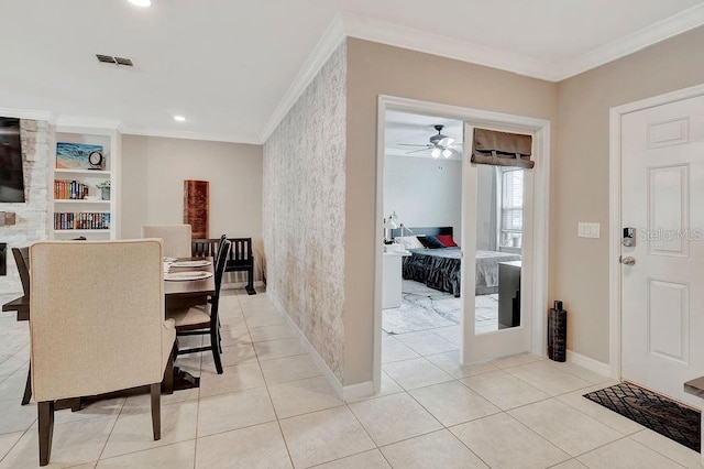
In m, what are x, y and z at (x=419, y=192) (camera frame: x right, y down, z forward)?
(1.50, -0.94, 7.89)

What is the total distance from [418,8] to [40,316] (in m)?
2.64

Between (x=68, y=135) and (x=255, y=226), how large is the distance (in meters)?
2.94

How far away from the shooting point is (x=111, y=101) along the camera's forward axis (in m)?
4.15

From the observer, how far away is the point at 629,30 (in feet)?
8.04

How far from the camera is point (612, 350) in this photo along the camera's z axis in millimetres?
2709

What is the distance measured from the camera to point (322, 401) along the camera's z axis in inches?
93.3

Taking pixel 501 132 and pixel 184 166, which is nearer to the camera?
pixel 501 132

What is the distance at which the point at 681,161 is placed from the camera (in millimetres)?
2324

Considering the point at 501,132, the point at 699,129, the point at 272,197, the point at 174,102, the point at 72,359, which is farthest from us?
the point at 272,197

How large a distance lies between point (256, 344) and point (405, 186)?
5.22 metres

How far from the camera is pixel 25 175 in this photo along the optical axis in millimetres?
4758

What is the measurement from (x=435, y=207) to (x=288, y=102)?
4.96 metres

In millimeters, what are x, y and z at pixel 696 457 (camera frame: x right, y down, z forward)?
(1756, 1134, 1808)

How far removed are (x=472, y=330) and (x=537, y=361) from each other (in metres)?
0.66

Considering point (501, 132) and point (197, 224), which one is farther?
point (197, 224)

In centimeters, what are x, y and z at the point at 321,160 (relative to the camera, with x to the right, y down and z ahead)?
(-24, -60, 286)

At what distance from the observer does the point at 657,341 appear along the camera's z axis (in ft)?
8.09

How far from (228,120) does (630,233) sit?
4.71 meters

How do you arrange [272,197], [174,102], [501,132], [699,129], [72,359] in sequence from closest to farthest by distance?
[72,359] → [699,129] → [501,132] → [174,102] → [272,197]

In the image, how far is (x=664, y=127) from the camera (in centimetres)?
240

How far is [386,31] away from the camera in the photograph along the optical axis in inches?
94.3

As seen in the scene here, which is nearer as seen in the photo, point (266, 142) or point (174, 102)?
point (174, 102)
